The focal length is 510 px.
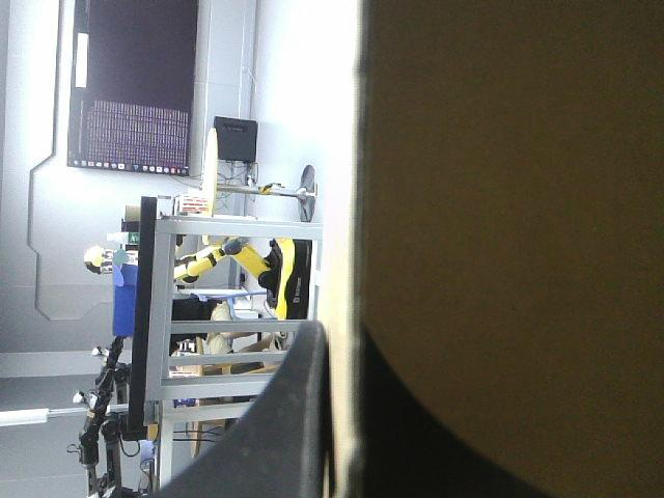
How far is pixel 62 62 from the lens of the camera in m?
5.862

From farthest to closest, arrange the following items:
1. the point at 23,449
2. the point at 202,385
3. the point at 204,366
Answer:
the point at 23,449, the point at 204,366, the point at 202,385

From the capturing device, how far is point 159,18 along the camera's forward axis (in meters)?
6.246

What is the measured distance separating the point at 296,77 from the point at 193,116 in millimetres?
1540

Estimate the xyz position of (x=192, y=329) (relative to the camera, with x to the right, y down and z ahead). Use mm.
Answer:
(-736, 578, 2804)

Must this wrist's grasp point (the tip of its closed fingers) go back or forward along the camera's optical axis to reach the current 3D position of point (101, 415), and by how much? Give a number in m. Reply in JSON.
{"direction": "forward", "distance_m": 1.829}

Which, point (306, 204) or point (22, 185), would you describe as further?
point (22, 185)

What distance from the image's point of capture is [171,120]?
630.7 centimetres

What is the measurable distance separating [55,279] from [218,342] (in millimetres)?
2881

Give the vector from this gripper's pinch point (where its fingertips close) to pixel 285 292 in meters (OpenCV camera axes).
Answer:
(-0.332, 0.511, 3.925)

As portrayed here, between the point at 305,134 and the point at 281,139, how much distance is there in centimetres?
79.4

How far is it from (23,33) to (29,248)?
238.5 centimetres

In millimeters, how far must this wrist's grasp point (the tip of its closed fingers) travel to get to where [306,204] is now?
4574

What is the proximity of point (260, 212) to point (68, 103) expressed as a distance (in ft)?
8.191

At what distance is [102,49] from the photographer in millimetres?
6020

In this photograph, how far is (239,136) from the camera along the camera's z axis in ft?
21.724

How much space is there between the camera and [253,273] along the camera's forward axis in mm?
4632

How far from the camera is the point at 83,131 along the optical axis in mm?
5962

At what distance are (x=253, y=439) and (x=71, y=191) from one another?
6568 mm

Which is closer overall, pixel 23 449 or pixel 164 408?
pixel 164 408

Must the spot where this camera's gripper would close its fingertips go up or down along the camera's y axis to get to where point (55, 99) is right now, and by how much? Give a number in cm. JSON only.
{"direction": "up", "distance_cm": 143.9}

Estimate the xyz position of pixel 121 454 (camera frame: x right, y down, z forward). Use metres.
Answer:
(-0.873, 0.984, 2.200)

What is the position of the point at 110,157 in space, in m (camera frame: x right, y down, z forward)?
(-2.557, -0.782, 6.083)

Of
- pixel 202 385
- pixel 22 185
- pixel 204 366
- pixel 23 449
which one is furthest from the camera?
pixel 22 185

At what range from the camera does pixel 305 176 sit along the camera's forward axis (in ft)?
15.864

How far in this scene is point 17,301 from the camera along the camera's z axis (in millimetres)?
5778
